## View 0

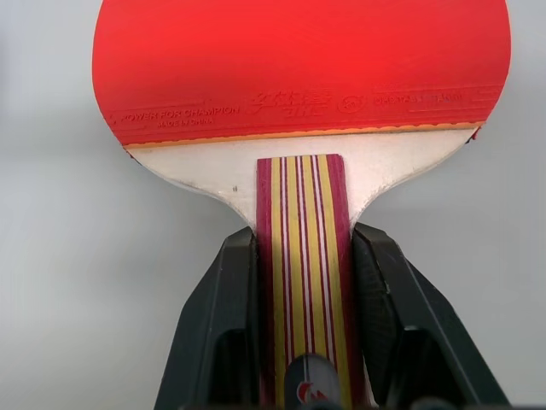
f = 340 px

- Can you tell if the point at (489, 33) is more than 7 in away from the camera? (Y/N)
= N
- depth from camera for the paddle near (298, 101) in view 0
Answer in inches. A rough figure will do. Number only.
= 4
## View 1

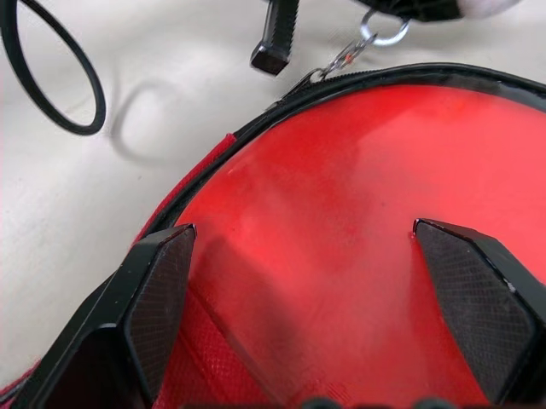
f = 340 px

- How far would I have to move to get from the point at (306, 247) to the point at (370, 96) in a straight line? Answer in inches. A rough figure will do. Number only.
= 3
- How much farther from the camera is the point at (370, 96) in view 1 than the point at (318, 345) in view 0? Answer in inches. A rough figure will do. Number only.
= 3
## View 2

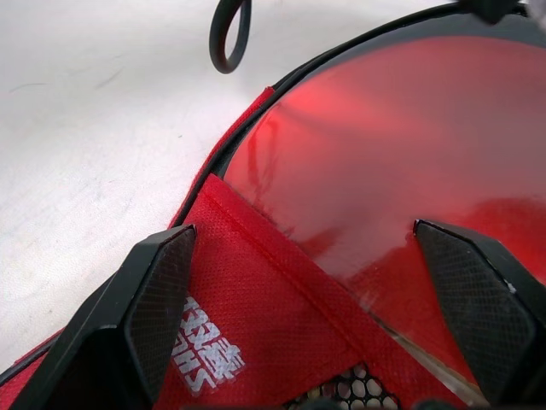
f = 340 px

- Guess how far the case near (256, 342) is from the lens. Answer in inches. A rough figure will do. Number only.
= 3
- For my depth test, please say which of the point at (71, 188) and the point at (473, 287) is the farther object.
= point at (71, 188)
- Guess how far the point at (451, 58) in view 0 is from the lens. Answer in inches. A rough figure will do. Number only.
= 4
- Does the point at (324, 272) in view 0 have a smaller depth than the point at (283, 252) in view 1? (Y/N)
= Y
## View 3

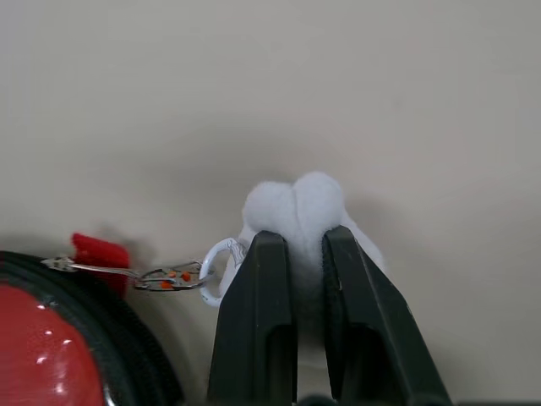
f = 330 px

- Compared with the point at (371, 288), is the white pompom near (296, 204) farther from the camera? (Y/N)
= Y
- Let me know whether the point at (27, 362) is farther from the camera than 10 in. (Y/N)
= N
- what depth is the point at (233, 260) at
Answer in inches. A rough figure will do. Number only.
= 4
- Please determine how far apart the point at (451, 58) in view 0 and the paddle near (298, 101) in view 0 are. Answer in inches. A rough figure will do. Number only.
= 2
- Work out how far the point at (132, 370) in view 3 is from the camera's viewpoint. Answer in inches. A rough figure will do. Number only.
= 4
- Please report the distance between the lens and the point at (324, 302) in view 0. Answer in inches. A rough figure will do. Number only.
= 3
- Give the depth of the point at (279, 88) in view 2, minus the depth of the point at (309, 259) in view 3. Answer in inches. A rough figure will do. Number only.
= 2
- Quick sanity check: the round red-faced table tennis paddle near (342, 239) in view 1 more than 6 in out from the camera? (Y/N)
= N
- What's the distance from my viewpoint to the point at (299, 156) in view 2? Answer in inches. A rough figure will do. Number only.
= 5
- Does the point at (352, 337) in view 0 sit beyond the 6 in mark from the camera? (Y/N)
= N
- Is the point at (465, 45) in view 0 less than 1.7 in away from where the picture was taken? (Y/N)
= N
